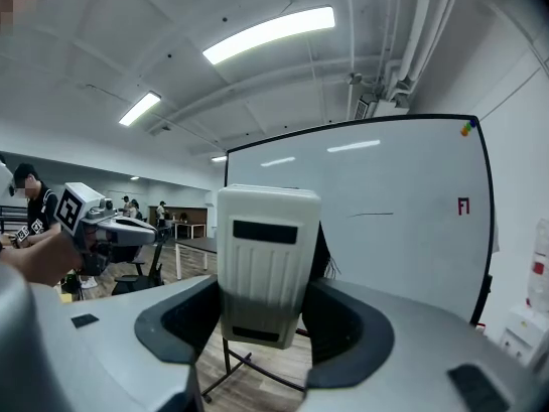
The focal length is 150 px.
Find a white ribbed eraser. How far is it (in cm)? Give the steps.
Position in the image: (264, 263)
Endpoints: (217, 263), (309, 271)
Apparent size = sqrt((309 - 217)^2 + (271 - 263)^2) = 92 px
Real size ≈ 5.1 cm
Depth = focal length * real size / apparent size = 150 * 5.1 / 92 = 8.3 cm
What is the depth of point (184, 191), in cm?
583.4
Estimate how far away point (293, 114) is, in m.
3.366
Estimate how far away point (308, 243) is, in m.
0.074
